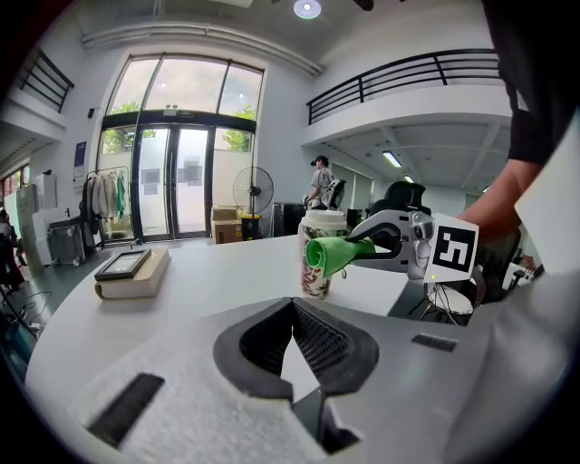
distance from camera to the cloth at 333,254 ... 0.2 metres
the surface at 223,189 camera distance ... 2.8 metres
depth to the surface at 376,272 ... 0.4 metres
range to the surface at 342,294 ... 0.3 metres
